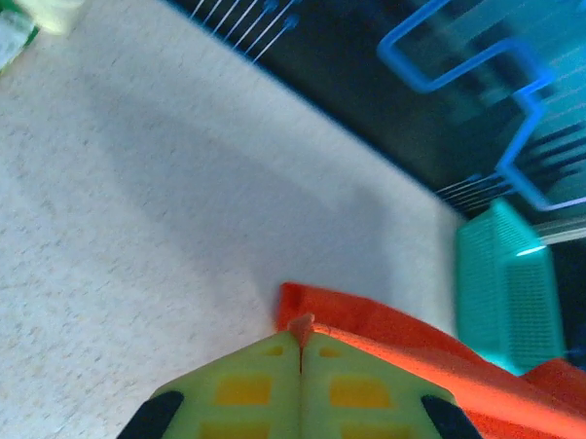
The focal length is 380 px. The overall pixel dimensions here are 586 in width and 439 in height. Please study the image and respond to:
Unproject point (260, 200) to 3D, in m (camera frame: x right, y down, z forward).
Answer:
(-0.045, -0.027, 0.520)

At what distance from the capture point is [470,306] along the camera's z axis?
0.73 m

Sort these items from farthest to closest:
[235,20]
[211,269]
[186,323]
1. [235,20]
2. [211,269]
3. [186,323]

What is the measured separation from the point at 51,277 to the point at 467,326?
0.69 meters

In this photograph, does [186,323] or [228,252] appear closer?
[186,323]

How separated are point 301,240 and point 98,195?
0.27m

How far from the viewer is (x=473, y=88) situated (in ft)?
1.93

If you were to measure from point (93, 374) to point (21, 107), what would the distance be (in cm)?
26.3

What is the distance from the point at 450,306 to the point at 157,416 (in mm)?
786

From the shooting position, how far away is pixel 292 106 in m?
0.61

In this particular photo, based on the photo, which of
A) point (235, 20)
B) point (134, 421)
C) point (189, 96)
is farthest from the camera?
point (235, 20)

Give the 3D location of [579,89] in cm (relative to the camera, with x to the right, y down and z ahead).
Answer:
(43.4, -19.7, 56.2)

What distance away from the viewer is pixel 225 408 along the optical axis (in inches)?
2.42

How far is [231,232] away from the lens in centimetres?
47.6

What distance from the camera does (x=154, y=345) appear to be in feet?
1.26

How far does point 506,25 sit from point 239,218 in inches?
17.15

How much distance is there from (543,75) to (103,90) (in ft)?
1.98

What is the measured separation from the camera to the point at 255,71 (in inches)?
22.82

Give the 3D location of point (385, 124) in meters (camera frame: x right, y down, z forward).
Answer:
(0.169, -0.174, 0.685)

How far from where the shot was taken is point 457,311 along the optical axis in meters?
0.76

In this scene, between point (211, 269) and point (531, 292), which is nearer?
point (211, 269)

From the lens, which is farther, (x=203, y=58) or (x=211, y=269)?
(x=203, y=58)

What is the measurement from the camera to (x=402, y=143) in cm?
72.4
